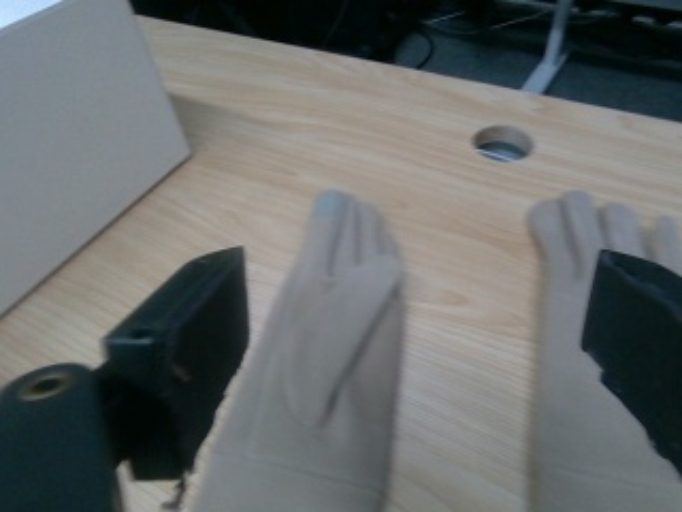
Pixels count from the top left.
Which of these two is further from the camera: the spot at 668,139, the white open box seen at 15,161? The spot at 668,139.
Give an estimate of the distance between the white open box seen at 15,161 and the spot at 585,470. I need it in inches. 13.9 inches.
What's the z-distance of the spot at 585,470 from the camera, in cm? 20.9 centimeters.
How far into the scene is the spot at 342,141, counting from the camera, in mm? 402 millimeters.
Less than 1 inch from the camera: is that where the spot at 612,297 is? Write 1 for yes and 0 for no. 0
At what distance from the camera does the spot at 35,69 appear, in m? 0.277 meters.
